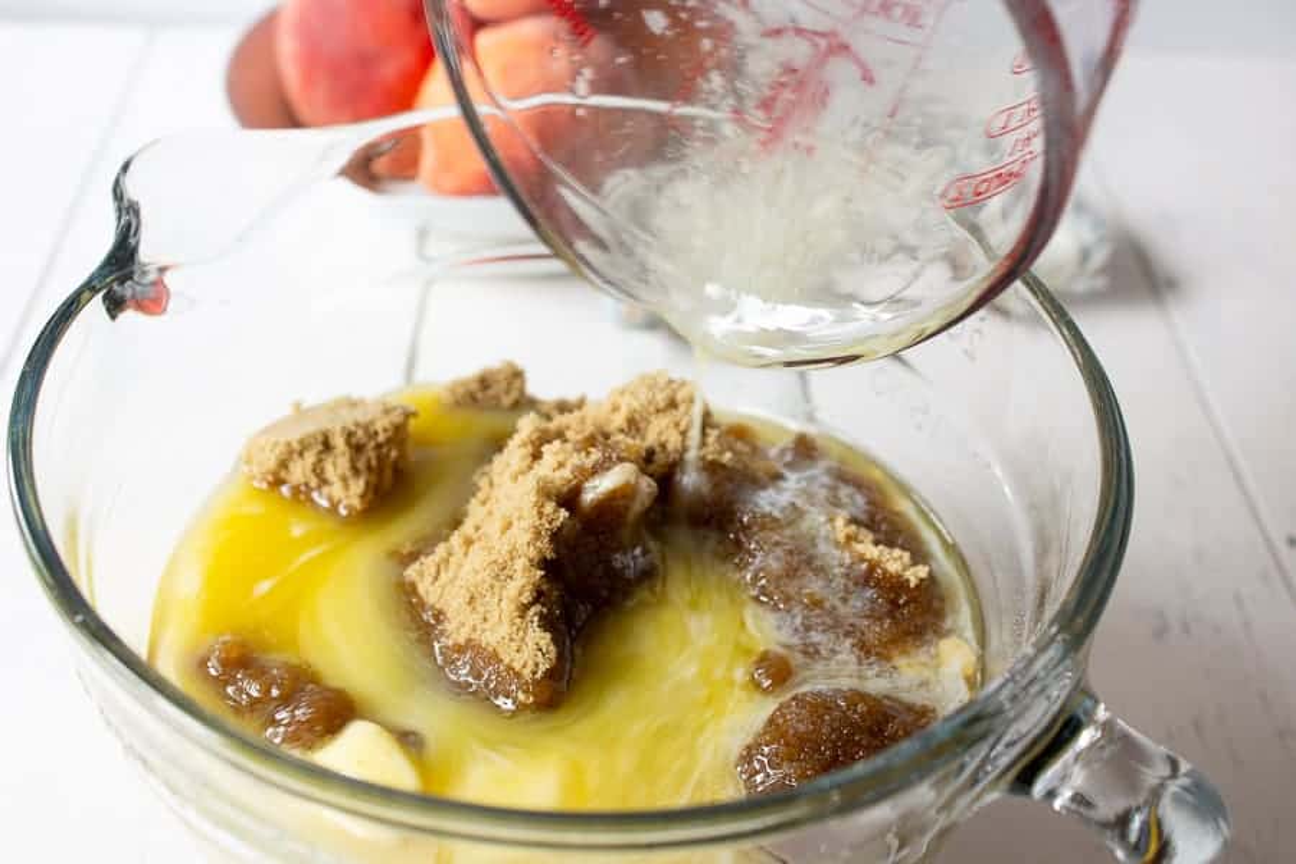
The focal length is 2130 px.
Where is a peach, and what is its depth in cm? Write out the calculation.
Position in the image: (513, 79)
Opposite edges: (425, 183), (605, 36)
Size in the image = sqrt((605 - 425)^2 + (183 - 36)^2) = 232 px
Actual size: about 6.0 cm
Distance from the camera = focal length * actual size / size in the image = 2130 * 6.0 / 232 = 55.1 cm
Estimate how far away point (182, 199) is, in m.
0.590
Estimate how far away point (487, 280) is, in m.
0.707
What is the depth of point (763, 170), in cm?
51.6
